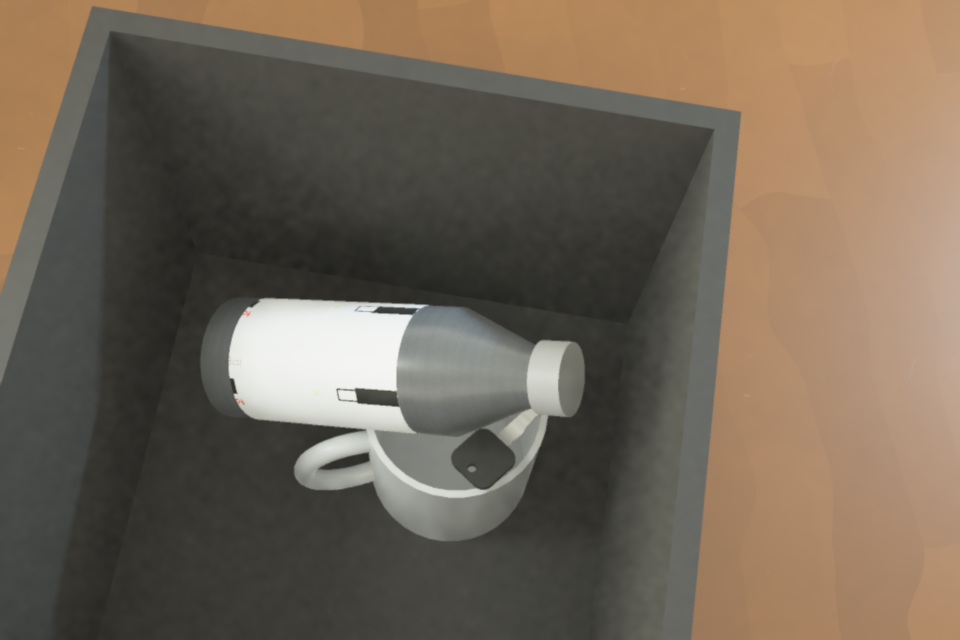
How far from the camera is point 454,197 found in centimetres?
58.9

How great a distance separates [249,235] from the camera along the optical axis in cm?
66.8

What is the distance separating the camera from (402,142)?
547 millimetres

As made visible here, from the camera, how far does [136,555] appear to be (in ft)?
2.108

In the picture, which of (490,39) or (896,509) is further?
(490,39)

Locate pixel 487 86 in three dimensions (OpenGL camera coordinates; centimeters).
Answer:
(0.3, 9.2, -49.9)

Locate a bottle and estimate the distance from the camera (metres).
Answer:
[381, 366], 0.513 metres

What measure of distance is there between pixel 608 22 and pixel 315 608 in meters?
0.388

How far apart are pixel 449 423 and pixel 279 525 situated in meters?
0.178

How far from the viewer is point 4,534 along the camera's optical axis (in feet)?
1.558

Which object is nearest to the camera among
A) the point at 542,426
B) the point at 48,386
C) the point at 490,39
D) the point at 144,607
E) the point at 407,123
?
the point at 48,386

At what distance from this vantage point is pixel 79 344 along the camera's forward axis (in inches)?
20.69

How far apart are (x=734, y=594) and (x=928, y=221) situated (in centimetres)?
25.0

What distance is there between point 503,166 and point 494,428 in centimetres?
17.1

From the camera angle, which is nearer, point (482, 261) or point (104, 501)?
point (104, 501)

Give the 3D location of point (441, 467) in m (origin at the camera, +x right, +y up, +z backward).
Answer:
(-0.020, -0.077, -0.662)

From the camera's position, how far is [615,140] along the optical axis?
51.7 cm

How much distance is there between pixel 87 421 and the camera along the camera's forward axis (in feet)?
1.816
